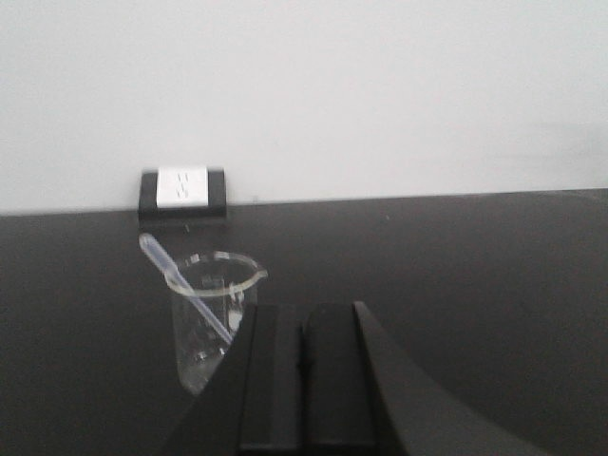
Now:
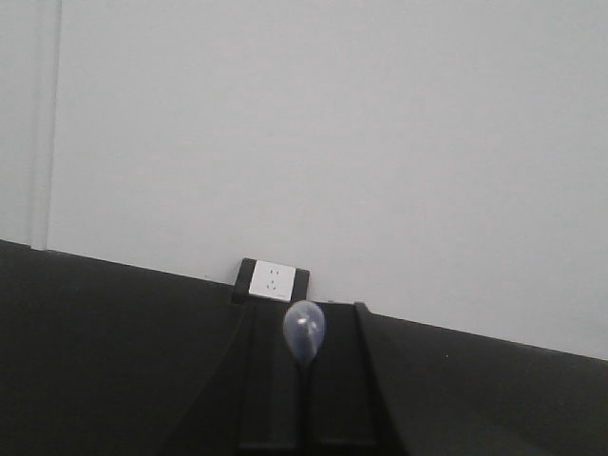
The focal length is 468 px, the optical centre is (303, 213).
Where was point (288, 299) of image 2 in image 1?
[205, 204]
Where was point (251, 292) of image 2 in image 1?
[159, 204]
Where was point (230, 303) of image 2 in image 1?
[139, 223]
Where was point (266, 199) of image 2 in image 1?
[151, 94]
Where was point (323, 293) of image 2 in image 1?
[245, 189]
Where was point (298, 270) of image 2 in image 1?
[210, 170]
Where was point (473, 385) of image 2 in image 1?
[417, 234]
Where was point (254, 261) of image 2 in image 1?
[156, 172]
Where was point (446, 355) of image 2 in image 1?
[385, 217]
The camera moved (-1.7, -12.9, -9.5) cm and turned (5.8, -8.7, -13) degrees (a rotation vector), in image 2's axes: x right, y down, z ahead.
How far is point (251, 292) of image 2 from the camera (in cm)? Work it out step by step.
Match in image 1: (159, 204)
Lens distortion: small
With the camera's turn undone = (159, 204) rotated by (-5.8, 8.7, 13) degrees = (234, 227)
Disparity in y = 227 - 292 = -65 px
Pixels from centre = 227 - 213 = 14 px
Depth = (focal length * move down - pixels from centre * move ahead) / disparity = (468 * (-12.9) - 14 * (-9.5)) / (-65) = (-6037.2 - (-133)) / (-65) = -5904.2 / (-65) = 90.8 cm
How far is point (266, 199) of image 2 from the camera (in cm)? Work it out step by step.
Match in image 1: (151, 94)
Lens distortion: small
With the camera's turn undone = (151, 94) rotated by (-5.8, 8.7, 13) degrees = (252, 125)
Disparity in y = 125 - 199 = -74 px
Pixels from centre = 125 - 213 = -88 px
Depth = (focal length * move down - pixels from centre * move ahead) / disparity = (468 * (-12.9) - (-88) * (-9.5)) / (-74) = (-6037.2 - 836) / (-74) = -6873.2 / (-74) = 92.9 cm
